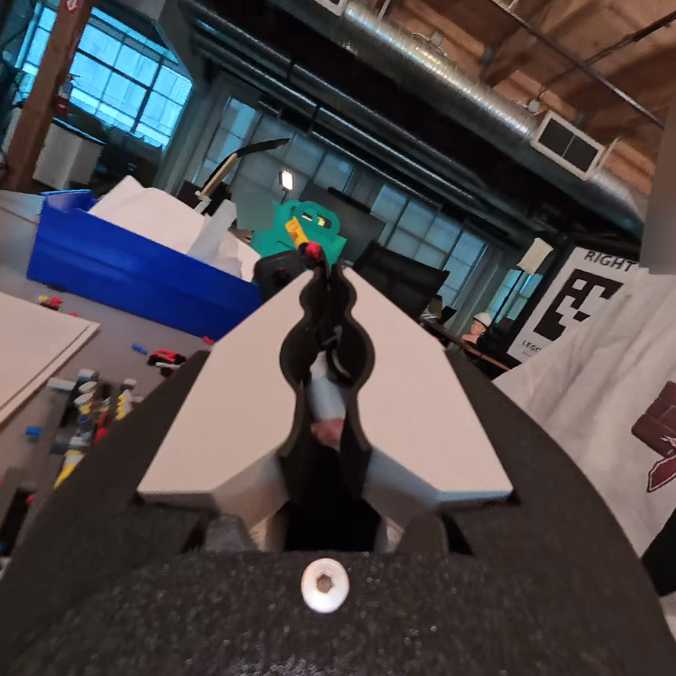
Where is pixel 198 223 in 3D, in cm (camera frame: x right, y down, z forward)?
(-23.8, -19.9, 64.2)

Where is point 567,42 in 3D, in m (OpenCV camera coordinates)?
(1.994, -2.578, 3.233)

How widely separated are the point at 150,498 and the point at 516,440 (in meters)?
0.067

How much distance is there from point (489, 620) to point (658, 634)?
0.075 feet

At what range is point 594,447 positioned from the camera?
32.7cm

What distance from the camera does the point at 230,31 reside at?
4.511 metres

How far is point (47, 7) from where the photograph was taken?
4273 millimetres

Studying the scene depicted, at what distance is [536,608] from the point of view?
50mm

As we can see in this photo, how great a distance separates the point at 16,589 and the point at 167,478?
2.2 cm

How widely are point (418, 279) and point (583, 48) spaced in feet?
11.351

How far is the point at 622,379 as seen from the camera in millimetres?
334

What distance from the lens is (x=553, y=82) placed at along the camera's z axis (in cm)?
371.6

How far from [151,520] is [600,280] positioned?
0.871 meters

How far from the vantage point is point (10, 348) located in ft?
1.012

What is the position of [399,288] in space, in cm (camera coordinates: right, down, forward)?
(23.3, -19.4, 145.8)

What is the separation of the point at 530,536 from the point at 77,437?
26.3cm

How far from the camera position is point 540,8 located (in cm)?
307.8

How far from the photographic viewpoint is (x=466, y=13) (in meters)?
3.451
